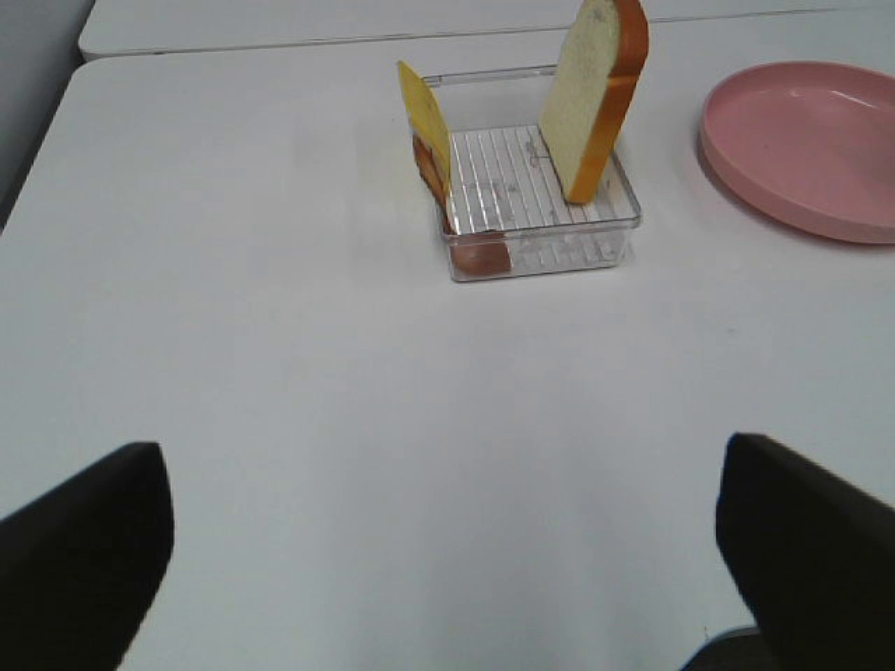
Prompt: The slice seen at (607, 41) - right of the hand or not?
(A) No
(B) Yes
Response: B

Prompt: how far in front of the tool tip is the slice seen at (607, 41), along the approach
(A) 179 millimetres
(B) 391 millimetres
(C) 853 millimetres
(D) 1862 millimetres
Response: B

